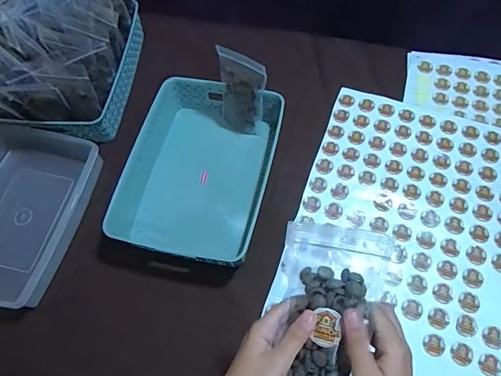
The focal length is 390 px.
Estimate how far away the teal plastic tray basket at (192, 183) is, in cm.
67.7
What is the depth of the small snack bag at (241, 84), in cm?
69.0
